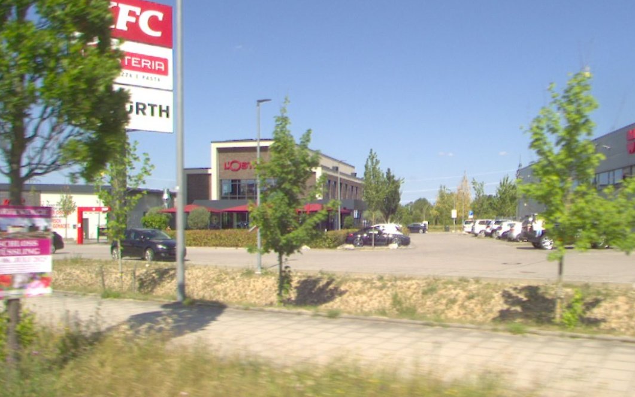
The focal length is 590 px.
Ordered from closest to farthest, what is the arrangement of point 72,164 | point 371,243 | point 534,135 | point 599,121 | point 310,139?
point 72,164, point 599,121, point 534,135, point 310,139, point 371,243

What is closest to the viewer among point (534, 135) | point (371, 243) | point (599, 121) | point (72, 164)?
point (72, 164)

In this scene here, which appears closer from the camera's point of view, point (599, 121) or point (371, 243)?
point (599, 121)

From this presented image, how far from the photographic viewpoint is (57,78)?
5.62 meters

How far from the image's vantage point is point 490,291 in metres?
15.6

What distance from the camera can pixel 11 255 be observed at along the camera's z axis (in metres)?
5.82

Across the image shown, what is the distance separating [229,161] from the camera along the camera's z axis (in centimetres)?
6109

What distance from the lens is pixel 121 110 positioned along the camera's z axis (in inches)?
250

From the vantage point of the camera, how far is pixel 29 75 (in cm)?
556

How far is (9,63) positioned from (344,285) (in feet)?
45.5

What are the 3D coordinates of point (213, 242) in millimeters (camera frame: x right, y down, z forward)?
(-7176, 3007, 41660)

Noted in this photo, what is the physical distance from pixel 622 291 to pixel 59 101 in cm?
1360

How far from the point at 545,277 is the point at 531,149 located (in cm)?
658

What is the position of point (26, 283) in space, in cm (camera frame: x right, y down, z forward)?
(-281, 80, 593)

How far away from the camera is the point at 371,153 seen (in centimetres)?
3653

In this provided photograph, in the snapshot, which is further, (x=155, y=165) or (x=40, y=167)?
(x=155, y=165)

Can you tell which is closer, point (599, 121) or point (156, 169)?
point (599, 121)

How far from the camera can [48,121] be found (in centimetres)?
574

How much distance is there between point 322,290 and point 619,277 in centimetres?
894

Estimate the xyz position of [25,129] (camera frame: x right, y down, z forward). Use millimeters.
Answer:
(-2767, -621, 5903)

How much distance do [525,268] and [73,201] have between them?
55.2 metres

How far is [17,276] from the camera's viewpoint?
5.84m

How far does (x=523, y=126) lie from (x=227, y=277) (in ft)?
41.3
